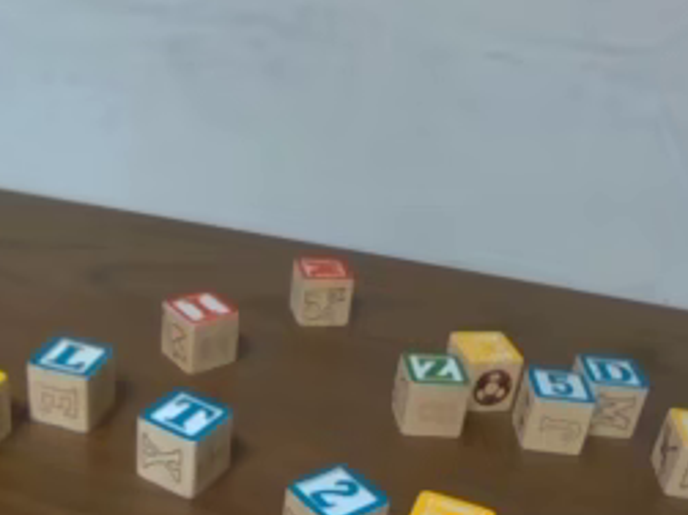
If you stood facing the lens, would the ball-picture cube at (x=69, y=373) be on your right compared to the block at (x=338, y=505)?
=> yes
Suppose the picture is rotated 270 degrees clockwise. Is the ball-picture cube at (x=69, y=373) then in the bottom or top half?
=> bottom
